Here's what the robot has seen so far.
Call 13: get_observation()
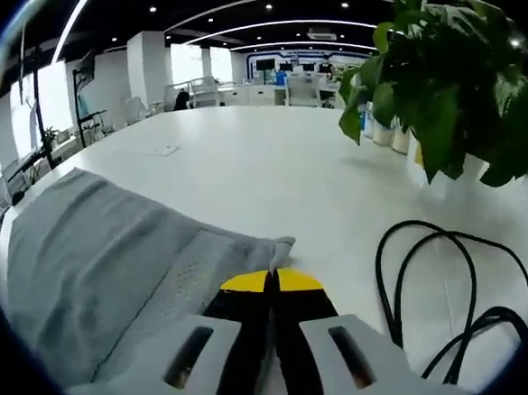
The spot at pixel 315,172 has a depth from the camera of 0.27 m.
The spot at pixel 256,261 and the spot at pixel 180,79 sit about 6.02 m from each other.
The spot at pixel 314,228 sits 0.18 m from the camera.
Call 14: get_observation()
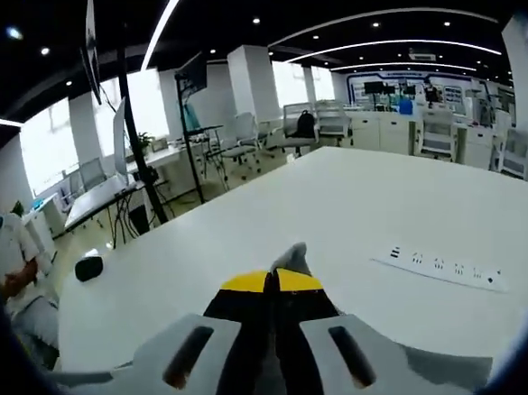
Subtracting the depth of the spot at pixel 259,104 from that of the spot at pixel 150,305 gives -3.68 m.
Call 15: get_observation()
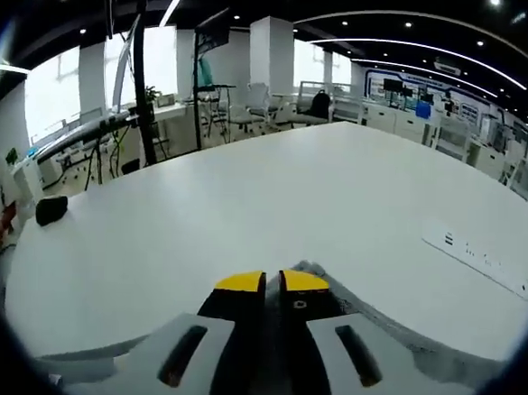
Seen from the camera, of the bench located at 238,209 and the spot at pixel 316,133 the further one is the spot at pixel 316,133.
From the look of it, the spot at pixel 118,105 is 0.30 m from the camera.
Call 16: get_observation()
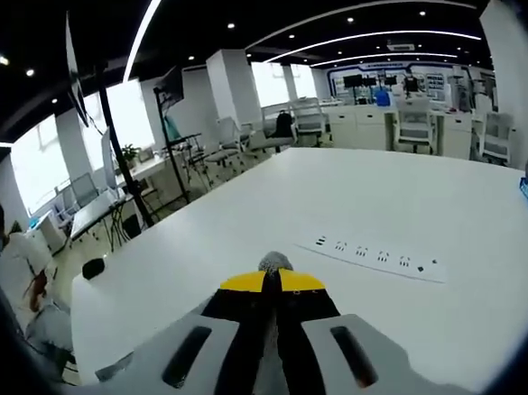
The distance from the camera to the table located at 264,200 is 0.56 m.
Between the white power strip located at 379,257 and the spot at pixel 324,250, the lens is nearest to the white power strip located at 379,257.
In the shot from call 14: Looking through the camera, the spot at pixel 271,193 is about 0.53 m away.
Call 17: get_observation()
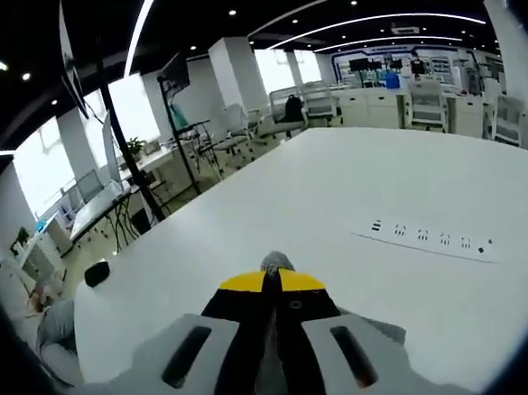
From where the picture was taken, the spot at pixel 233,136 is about 3.10 m away.
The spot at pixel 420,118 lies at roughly 1.55 m from the camera.
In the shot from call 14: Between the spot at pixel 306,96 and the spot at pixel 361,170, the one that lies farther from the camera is the spot at pixel 306,96.
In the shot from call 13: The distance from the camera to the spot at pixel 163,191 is 0.25 m.
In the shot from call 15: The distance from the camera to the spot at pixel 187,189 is 0.27 m.
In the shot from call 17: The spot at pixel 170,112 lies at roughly 1.49 m from the camera.
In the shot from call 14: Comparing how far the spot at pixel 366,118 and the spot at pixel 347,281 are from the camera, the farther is the spot at pixel 366,118.
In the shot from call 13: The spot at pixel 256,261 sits 0.15 m from the camera.
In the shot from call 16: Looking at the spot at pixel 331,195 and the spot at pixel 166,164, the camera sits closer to the spot at pixel 331,195.
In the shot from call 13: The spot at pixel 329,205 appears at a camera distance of 0.20 m.
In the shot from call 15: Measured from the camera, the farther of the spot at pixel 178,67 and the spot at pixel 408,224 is the spot at pixel 178,67.
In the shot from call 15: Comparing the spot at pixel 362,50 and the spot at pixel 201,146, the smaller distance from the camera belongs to the spot at pixel 201,146.
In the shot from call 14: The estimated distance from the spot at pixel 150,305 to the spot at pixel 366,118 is 2.73 m.
